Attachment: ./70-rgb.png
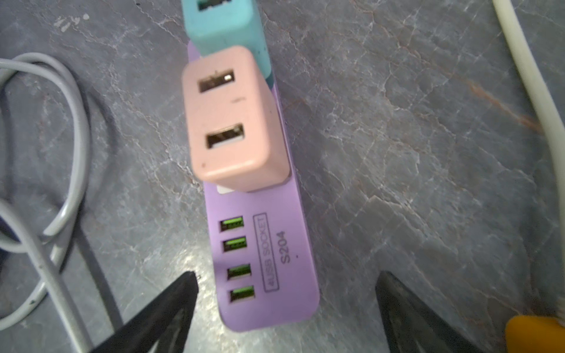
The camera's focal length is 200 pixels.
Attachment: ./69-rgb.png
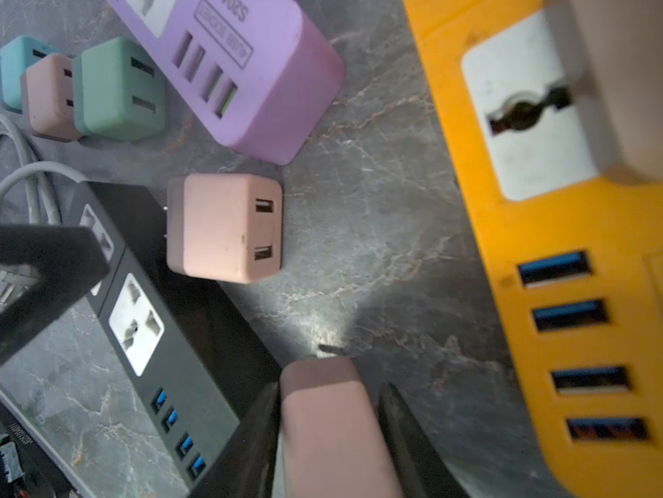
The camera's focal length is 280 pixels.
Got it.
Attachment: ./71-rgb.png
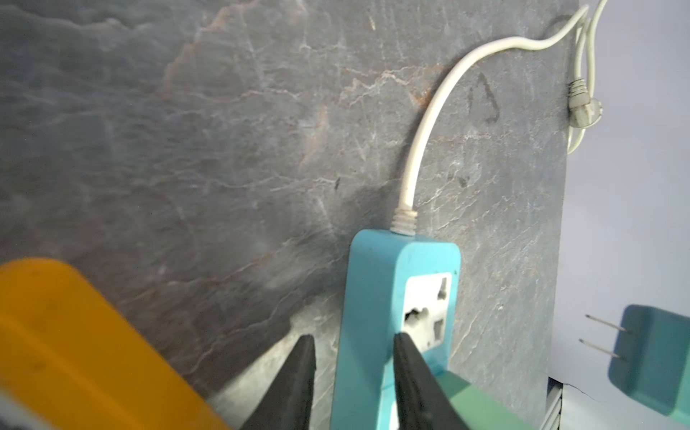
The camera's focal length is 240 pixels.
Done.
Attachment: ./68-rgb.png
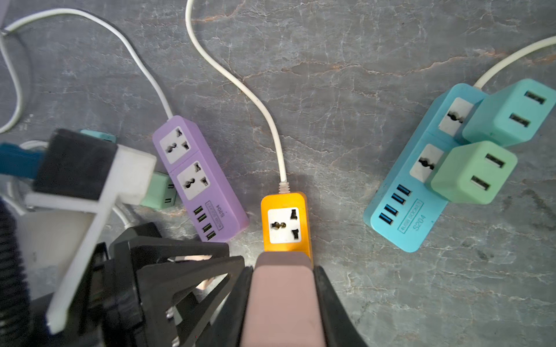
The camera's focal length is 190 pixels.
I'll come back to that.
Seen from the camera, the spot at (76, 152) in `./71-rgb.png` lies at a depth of 0.06 m.
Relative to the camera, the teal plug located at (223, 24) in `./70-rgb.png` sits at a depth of 0.07 m.
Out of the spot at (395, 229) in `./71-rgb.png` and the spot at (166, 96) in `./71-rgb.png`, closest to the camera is the spot at (166, 96) in `./71-rgb.png`.
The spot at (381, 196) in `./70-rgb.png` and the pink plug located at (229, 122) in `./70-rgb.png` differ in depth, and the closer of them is the pink plug located at (229, 122) in `./70-rgb.png`.
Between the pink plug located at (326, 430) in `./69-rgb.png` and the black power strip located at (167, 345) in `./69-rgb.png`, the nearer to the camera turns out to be the pink plug.
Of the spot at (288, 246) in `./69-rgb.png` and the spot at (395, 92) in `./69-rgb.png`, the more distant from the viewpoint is the spot at (288, 246) in `./69-rgb.png`.
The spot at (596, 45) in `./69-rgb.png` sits 0.04 m from the camera.
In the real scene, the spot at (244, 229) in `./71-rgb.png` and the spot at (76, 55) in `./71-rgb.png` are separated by 0.06 m, point to point.
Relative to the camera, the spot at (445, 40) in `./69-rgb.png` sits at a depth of 0.06 m.
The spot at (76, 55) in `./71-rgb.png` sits 0.06 m from the camera.
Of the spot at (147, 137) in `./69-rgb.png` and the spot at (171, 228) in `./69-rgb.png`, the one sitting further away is the spot at (147, 137) in `./69-rgb.png`.
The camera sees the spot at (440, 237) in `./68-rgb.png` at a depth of 0.21 m.
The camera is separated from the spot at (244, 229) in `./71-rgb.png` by 0.09 m.
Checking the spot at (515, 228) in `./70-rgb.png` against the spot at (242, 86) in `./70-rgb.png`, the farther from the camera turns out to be the spot at (515, 228) in `./70-rgb.png`.
